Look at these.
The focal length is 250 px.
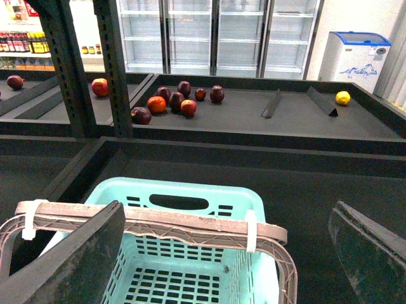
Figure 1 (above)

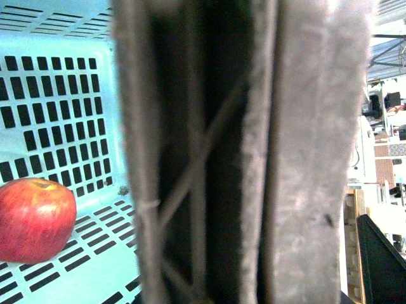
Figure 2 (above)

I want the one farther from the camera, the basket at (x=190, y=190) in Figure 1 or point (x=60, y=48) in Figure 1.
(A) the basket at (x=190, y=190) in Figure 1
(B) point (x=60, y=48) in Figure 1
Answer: (B) point (x=60, y=48) in Figure 1
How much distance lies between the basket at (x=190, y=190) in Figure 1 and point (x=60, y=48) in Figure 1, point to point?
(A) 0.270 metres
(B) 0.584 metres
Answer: (B) 0.584 metres
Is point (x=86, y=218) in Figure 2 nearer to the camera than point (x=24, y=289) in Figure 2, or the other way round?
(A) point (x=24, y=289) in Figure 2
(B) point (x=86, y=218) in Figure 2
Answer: (A) point (x=24, y=289) in Figure 2
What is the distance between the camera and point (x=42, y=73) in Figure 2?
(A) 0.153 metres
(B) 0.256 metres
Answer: (B) 0.256 metres
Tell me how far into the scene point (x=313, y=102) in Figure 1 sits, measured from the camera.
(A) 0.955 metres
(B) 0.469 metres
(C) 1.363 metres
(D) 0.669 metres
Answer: (C) 1.363 metres
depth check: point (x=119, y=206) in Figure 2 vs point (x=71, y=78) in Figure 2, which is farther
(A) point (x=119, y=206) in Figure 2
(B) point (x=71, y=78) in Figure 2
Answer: (A) point (x=119, y=206) in Figure 2
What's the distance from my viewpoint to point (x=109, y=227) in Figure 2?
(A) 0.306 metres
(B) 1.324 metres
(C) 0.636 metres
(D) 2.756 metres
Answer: (A) 0.306 metres
